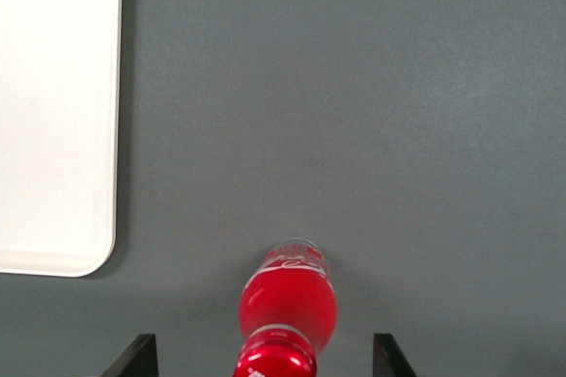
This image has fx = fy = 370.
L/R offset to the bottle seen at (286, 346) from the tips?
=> Should be 1 centimeter right.
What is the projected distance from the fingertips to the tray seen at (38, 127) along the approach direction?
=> 15 centimeters or so.
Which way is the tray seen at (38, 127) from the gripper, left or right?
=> Easy: left.
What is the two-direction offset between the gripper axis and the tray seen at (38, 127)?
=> Move the gripper 19 centimeters left and 10 centimeters up.
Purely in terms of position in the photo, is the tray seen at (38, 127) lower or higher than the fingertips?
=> The tray seen at (38, 127) is higher in the photo.
